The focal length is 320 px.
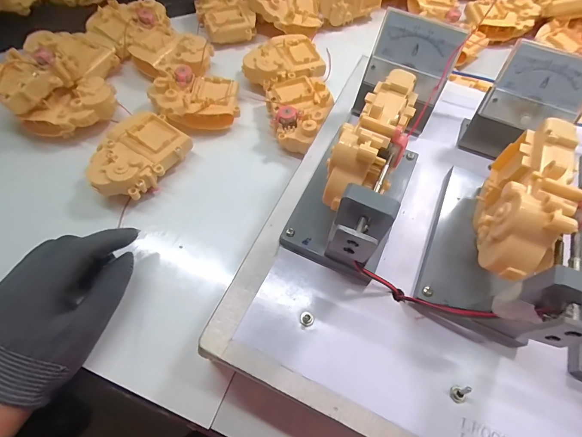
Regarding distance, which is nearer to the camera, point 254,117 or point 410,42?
point 410,42

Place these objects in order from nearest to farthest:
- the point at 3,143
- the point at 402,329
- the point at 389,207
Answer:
the point at 389,207 → the point at 402,329 → the point at 3,143

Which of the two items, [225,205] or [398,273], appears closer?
[398,273]

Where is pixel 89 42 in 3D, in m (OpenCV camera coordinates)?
(-0.242, -0.212, 0.390)

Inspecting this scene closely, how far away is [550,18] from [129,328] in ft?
2.100

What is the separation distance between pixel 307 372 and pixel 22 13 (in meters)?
0.547

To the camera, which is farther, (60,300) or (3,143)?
(3,143)

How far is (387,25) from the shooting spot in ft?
0.830

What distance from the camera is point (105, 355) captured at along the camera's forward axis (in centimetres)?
25.8

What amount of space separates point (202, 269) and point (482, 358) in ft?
0.738

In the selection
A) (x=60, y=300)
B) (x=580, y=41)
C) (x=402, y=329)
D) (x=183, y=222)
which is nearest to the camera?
(x=402, y=329)

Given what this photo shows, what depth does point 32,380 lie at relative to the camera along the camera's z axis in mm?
222

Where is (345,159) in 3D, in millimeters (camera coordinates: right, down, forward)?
(30, -33, 182)

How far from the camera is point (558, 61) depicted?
0.232 meters

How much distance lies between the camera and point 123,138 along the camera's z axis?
1.058ft

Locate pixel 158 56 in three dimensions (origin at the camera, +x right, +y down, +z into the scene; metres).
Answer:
(-0.159, -0.195, 0.389)

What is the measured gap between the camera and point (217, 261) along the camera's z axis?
0.303 m

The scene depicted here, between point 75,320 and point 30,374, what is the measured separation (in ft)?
0.139

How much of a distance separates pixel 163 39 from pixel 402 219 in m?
0.351

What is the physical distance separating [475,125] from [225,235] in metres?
0.241

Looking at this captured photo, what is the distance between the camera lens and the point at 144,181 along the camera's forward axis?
1.011 feet

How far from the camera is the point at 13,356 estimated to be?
0.217 meters

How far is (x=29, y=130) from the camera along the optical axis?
0.353 meters
